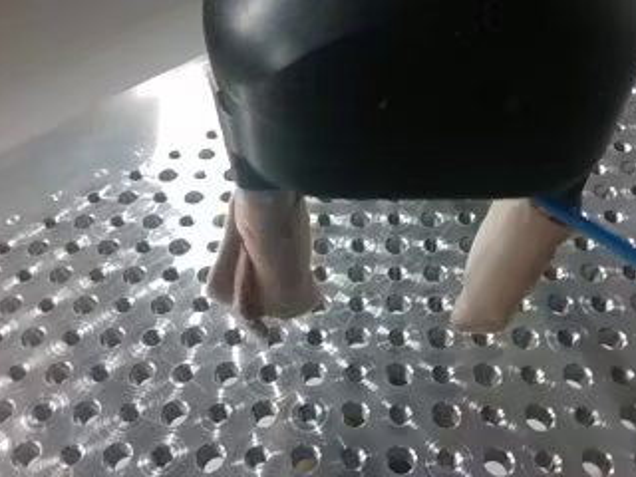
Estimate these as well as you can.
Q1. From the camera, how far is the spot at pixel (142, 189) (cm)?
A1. 26.8 cm.

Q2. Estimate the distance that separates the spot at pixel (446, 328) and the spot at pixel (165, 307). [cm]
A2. 10.1 cm.

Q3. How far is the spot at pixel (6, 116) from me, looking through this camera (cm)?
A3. 31.6 cm.

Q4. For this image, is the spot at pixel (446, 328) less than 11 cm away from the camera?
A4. Nope.

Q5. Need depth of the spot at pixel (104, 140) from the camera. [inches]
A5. 11.6 in.

